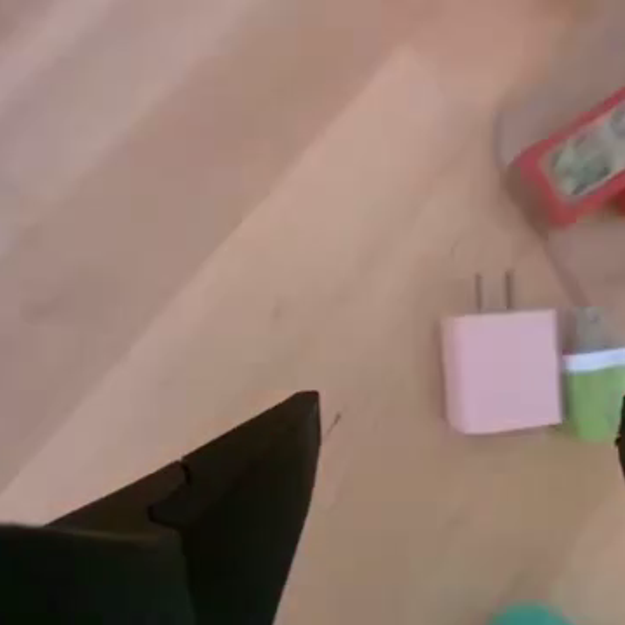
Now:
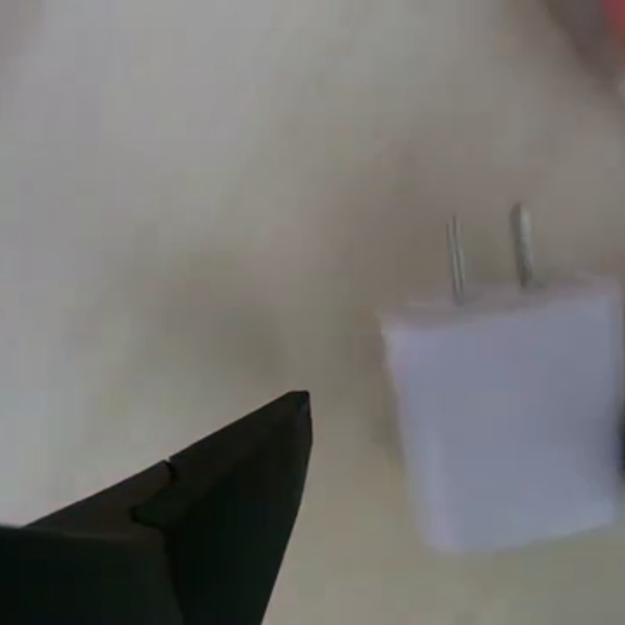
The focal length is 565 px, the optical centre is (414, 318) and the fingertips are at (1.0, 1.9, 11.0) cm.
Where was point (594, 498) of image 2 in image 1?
[549, 408]
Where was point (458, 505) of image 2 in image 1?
[477, 409]
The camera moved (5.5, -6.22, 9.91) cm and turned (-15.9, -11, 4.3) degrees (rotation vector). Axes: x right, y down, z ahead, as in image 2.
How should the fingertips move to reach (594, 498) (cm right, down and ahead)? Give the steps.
Same point in image 1: (549, 408)
Lens distortion: small
With the camera's turn undone = (549, 408) rotated by (15.9, 11, -4.3) degrees = (672, 235)
Disparity in y = 235 - 498 = -263 px
Pixels from centre = 235 - 318 = -83 px
Depth = (focal length × move down - pixels from centre × move ahead) / disparity = (565 × (-6.22) - (-83) × 9.91) / (-263) = (-3514.3 - (-822.53)) / (-263) = -2691.77 / (-263) = 10.2 cm
Right of the camera = (x - centre x) × depth / focal length = (594 - 414) × 10.2 / 565 = 3.2 cm
Down from the camera = (y - centre y) × depth / focal length = (498 - 318) × 10.2 / 565 = 3.2 cm
From the fingertips = (right, down, depth) - fingertips = (3.2, 3.2, 10.2) - (1.0, 1.9, 11.0) = (2.2, 1.3, -0.8) cm
Between the fingers? maybe
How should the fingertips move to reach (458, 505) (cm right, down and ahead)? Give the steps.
Same point in image 1: (477, 409)
Lens distortion: small
With the camera's turn undone = (477, 409) rotated by (15.9, 11, -4.3) degrees = (592, 242)
Disparity in y = 242 - 505 = -263 px
Pixels from centre = 242 - 318 = -76 px
Depth = (focal length × move down - pixels from centre × move ahead) / disparity = (565 × (-6.22) - (-76) × 9.91) / (-263) = (-3514.3 - (-753.16)) / (-263) = -2761.14 / (-263) = 10.5 cm
Right of the camera = (x - centre x) × depth / focal length = (458 - 414) × 10.5 / 565 = 0.8 cm
Down from the camera = (y - centre y) × depth / focal length = (505 - 318) × 10.5 / 565 = 3.5 cm
From the fingertips = (right, down, depth) - fingertips = (0.8, 3.5, 10.5) - (1.0, 1.9, 11.0) = (-0.2, 1.6, -0.5) cm
Between the fingers? maybe
